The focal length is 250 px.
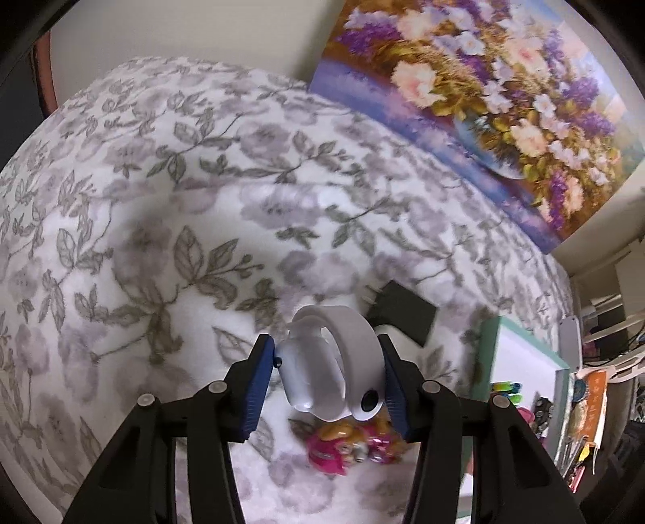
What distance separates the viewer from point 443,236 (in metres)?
0.270

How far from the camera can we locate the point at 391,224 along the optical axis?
10.02 inches

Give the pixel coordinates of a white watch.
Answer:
(338, 362)

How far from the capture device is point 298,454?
15.0cm

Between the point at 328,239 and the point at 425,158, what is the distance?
0.244 meters

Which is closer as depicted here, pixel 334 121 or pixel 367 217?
pixel 367 217

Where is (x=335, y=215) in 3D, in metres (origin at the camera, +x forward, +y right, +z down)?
(0.236, 0.014, -0.060)

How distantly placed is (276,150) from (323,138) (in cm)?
6.9

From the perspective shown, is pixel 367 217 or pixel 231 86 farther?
pixel 231 86

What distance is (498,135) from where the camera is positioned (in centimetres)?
26.9

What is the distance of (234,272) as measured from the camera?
0.188 meters

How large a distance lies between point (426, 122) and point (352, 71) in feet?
0.456

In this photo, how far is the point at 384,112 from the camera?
318 mm

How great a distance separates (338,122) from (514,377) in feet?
1.394

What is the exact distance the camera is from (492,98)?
22.9cm

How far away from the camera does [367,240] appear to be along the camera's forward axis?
23.5 centimetres

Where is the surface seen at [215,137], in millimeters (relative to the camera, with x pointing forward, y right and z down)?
(233, -121, -160)

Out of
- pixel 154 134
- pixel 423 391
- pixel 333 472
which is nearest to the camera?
pixel 423 391
